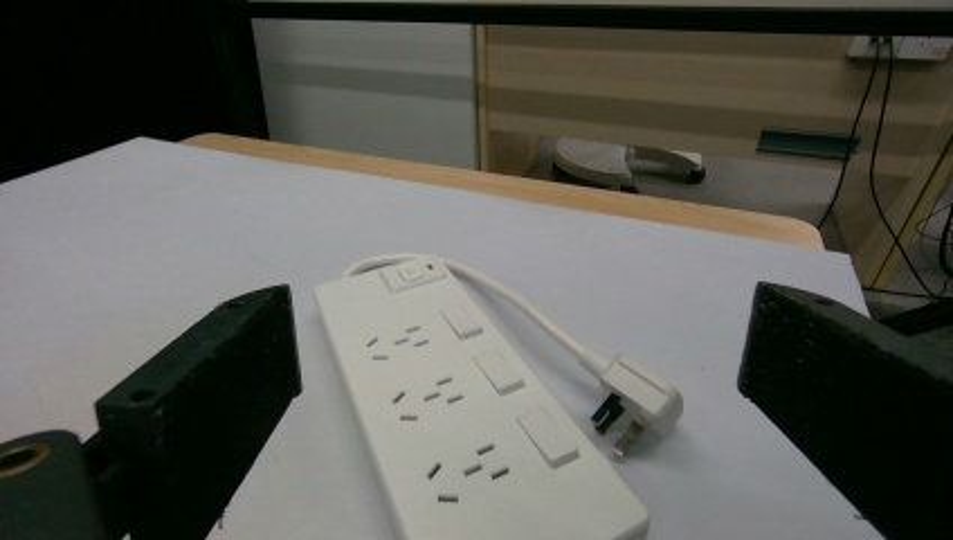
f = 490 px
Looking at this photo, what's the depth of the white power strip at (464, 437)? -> 21.1 cm
